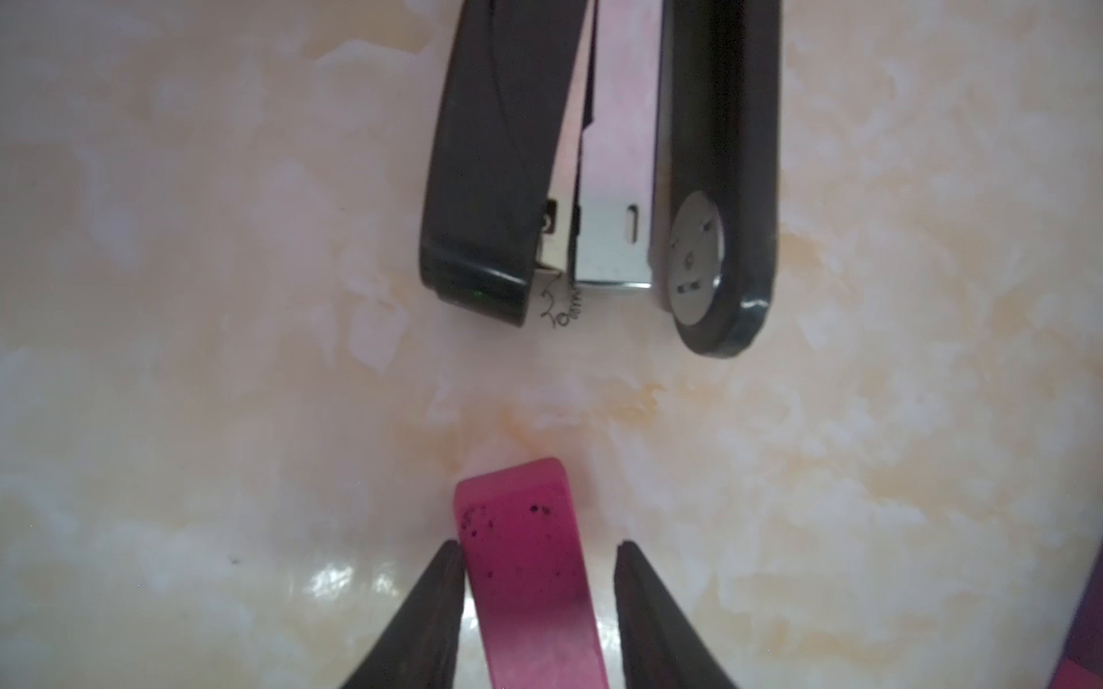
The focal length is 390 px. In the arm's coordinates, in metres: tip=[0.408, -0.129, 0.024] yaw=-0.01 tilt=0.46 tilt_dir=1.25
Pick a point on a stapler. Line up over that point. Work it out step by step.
Stapler: at (494, 179)
Spot straight below the gripper: (539, 560)
Offset right in the image: about -0.011 m
Offset up in the image: about 0.082 m
Image right, in the arm's axes = (cos(yaw), sin(yaw)) = (cos(-0.01), sin(-0.01)) = (1.000, -0.010)
Image up, in the arm's axes = (-sin(yaw), cos(yaw)) = (0.010, 1.000)
Move = offset right * image right + offset up * image up = -0.011 * (1.000, -0.010) + 0.082 * (0.010, 1.000) = (-0.010, 0.082) m
Target = tip + move = (0.408, -0.129) + (-0.010, 0.082) = (0.398, -0.047) m
Length of the move = sqrt((-0.010)^2 + 0.082^2) = 0.083 m
Lined up before the move (within 0.02 m)? 0.083 >= 0.02, so no
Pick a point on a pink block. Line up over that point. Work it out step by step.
Pink block: at (519, 596)
Spot straight below the gripper: (539, 560)
Offset right in the image: about -0.005 m
Offset up in the image: about -0.008 m
Image right, in the arm's axes = (cos(yaw), sin(yaw)) = (cos(-0.01), sin(-0.01)) = (1.000, -0.010)
Image up, in the arm's axes = (-sin(yaw), cos(yaw)) = (0.010, 1.000)
Move = offset right * image right + offset up * image up = -0.005 * (1.000, -0.010) + (-0.008) * (0.010, 1.000) = (-0.005, -0.008) m
Target = tip + move = (0.408, -0.129) + (-0.005, -0.008) = (0.403, -0.137) m
Length of the move = sqrt((-0.005)^2 + (-0.008)^2) = 0.009 m
Lined up before the move (within 0.02 m)? 0.009 < 0.02, so yes
